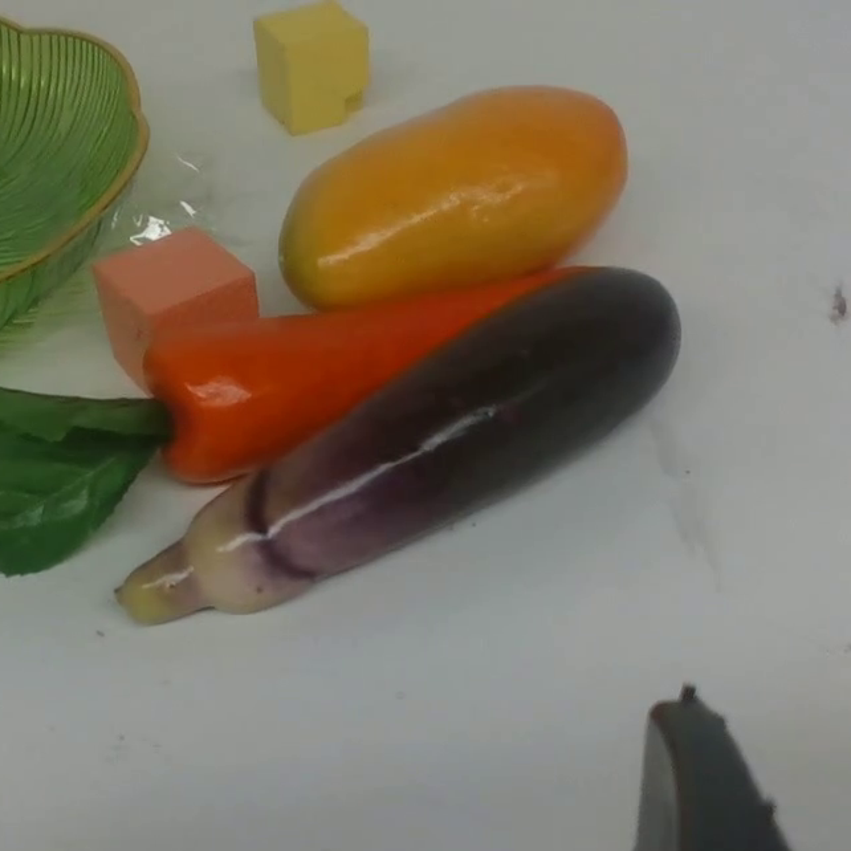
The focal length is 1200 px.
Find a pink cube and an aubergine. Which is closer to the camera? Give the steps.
Pink cube: at (176, 283), depth ≈ 34.3 cm
Aubergine: at (529, 386), depth ≈ 29.8 cm
Comparison: 29.8 < 34.3
Closer to the camera: aubergine
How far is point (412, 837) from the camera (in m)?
0.244
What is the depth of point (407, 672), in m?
0.276
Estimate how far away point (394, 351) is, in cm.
32.3
